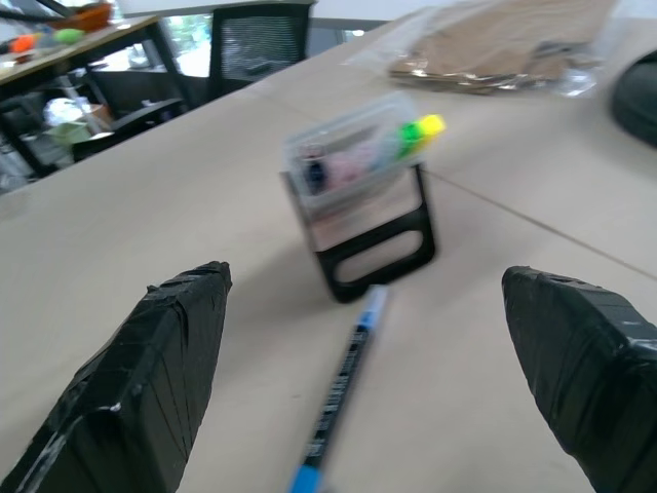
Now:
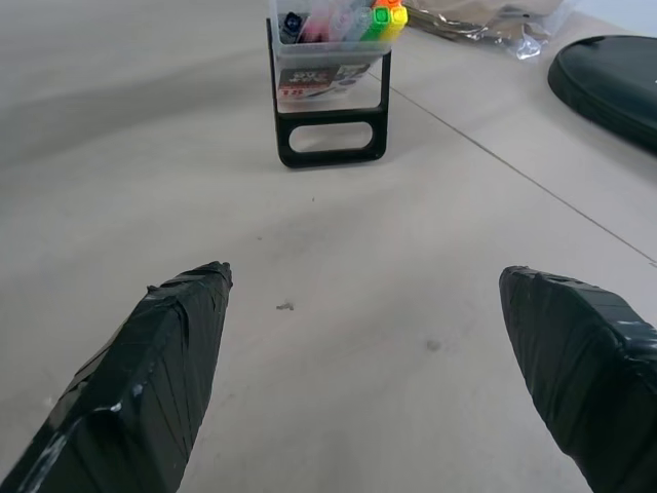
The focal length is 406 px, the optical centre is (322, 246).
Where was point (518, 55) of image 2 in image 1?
[568, 93]
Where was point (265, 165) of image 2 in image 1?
[311, 300]
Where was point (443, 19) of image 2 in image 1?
[473, 76]
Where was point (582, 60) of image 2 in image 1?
[649, 84]
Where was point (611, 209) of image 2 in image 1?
out of view
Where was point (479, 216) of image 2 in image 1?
hidden
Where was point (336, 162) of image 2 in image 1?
[383, 283]
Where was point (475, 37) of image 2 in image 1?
[513, 87]
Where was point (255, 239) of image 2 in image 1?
[309, 399]
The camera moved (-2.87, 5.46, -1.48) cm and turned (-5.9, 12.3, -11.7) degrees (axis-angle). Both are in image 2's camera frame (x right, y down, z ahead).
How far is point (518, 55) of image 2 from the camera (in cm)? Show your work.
Match in image 1: (568, 93)
Lens distortion: small
Corrected for the turn = (568, 93) rotated by (5.9, -12.3, 11.7) degrees = (495, 105)
Parallax in y = 105 − 55 = 50 px
Pixels from centre = 105 − 246 = -141 px
Depth = (focal length × move down − pixels from centre × move ahead) ÷ parallax = (406 × 5.46 − (-141) × (-1.48)) ÷ 50 = (2216.76 − 208.68) ÷ 50 = 2008.08 ÷ 50 = 40.2 cm
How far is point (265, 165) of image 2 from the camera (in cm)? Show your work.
Match in image 1: (311, 300)
Lens distortion: small
Corrected for the turn = (311, 300) rotated by (5.9, -12.3, 11.7) degrees = (216, 247)
Parallax in y = 247 − 165 = 82 px
Pixels from centre = 247 − 246 = 1 px
Depth = (focal length × move down − pixels from centre × move ahead) ÷ parallax = (406 × 5.46 − 1 × (-1.48)) ÷ 82 = (2216.76 − (-1.48)) ÷ 82 = 2218.24 ÷ 82 = 27.1 cm
